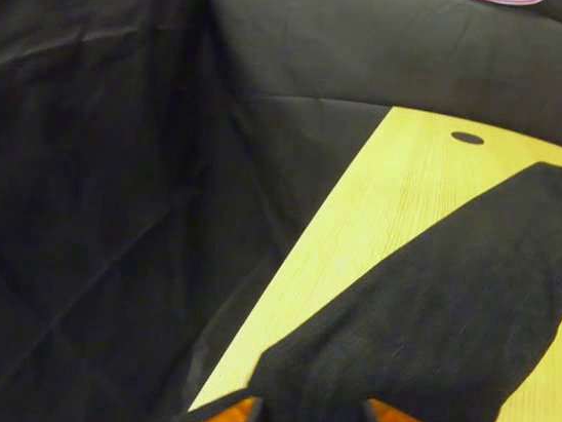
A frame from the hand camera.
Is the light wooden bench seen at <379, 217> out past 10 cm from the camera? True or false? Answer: true
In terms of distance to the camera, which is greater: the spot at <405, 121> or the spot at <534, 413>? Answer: spot at <405, 121>
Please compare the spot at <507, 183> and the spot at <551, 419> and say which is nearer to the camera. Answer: spot at <551, 419>
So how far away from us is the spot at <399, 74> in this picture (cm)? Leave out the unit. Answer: 60.7
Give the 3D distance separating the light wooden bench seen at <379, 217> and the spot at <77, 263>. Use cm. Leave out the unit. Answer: 38.9
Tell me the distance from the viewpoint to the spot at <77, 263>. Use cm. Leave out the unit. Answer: 38.2
